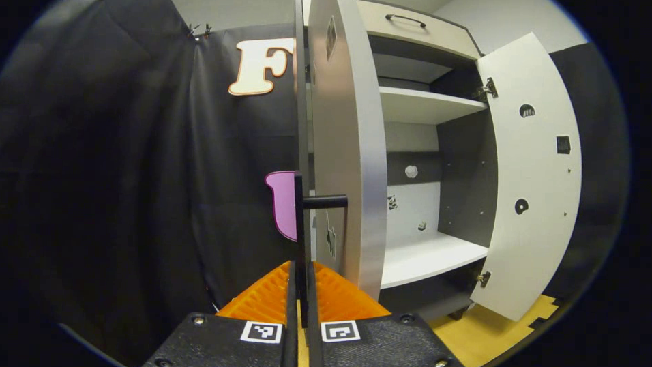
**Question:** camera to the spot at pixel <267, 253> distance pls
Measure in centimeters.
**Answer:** 79 cm

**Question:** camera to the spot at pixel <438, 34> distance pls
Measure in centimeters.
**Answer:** 38 cm

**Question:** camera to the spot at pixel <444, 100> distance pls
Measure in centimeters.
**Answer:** 42 cm

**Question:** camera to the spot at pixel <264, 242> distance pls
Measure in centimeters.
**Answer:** 78 cm

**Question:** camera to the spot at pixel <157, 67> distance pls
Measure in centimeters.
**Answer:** 41 cm

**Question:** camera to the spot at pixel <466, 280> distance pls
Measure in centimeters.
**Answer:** 55 cm

